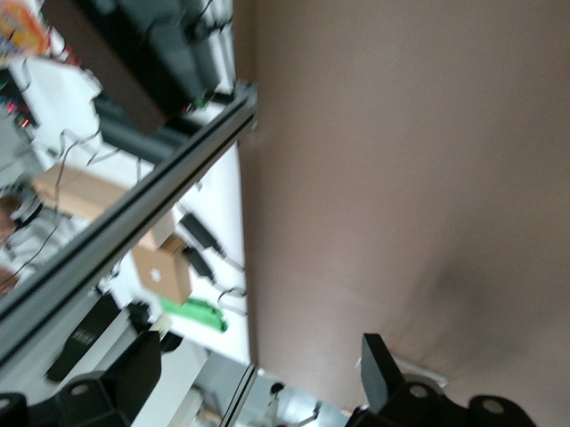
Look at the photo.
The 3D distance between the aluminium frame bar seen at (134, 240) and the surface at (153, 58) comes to 32.8 centimetres.
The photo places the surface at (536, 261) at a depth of 59.8 centimetres.
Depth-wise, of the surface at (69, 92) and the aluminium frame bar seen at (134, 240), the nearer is the aluminium frame bar seen at (134, 240).
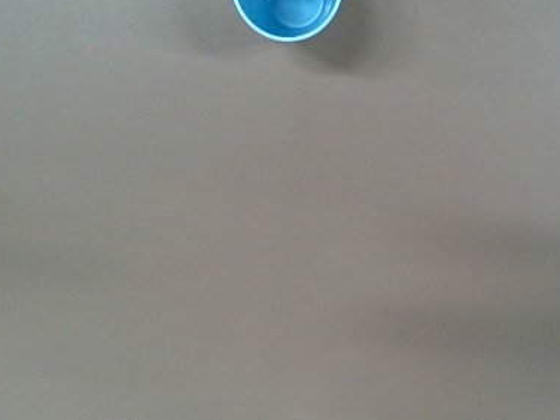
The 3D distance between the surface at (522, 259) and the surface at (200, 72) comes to 35.2 centimetres.
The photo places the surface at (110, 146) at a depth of 55.1 centimetres.
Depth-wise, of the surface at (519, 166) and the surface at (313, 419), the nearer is the surface at (519, 166).
